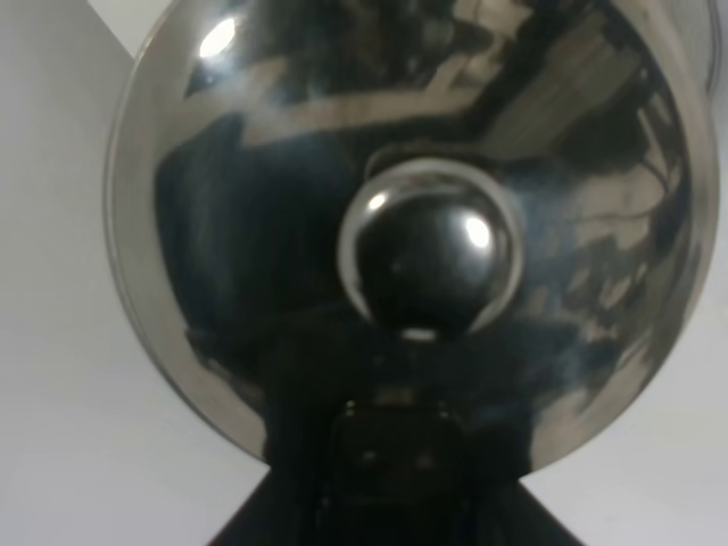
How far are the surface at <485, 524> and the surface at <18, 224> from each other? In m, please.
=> 0.379
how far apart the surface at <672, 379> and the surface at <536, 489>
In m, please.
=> 0.149
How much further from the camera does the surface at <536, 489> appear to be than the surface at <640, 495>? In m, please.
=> 0.056
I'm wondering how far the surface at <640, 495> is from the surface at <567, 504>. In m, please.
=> 0.057
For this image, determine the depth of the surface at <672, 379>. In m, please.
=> 0.285
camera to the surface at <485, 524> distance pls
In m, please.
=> 0.090
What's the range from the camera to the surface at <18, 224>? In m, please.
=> 0.396
